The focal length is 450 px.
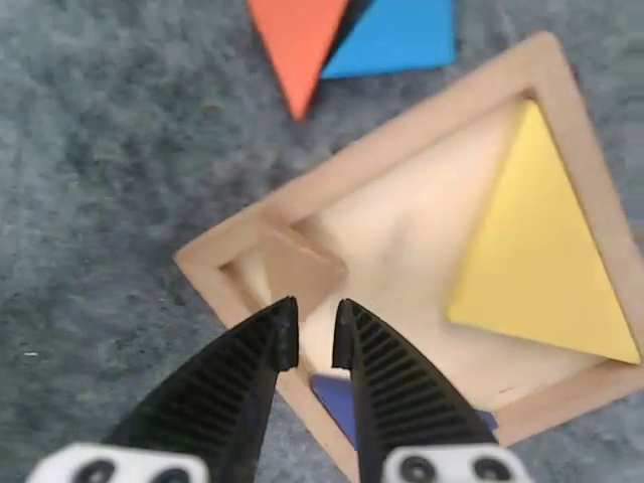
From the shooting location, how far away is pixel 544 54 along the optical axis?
0.12 m

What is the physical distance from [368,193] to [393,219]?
0.039 feet

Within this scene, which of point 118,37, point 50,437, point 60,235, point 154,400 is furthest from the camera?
point 50,437

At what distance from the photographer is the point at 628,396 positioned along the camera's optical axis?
0.564 feet

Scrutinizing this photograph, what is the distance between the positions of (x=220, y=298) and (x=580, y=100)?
118 millimetres

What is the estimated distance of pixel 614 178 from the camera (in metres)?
0.14

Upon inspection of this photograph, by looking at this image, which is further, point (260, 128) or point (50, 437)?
point (50, 437)

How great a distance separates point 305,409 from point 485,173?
99 mm

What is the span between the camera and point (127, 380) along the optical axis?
0.16m

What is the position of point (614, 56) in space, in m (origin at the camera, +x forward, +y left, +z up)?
(0.128, -0.080, 0.052)

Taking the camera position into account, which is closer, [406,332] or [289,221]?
[289,221]

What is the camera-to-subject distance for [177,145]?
0.13 m

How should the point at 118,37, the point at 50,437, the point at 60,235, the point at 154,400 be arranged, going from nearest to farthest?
the point at 154,400 → the point at 118,37 → the point at 60,235 → the point at 50,437

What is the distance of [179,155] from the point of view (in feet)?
0.44

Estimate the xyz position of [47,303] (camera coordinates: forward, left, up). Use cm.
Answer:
(15.2, 9.5, -2.1)

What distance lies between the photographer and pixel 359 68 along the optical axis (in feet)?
0.39

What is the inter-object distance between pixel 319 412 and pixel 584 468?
0.374 ft

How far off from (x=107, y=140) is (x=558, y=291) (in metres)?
0.14

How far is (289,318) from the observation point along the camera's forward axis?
0.378ft

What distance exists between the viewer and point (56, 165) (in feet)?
0.45

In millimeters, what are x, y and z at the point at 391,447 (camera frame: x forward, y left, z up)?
(79, -10, -35)
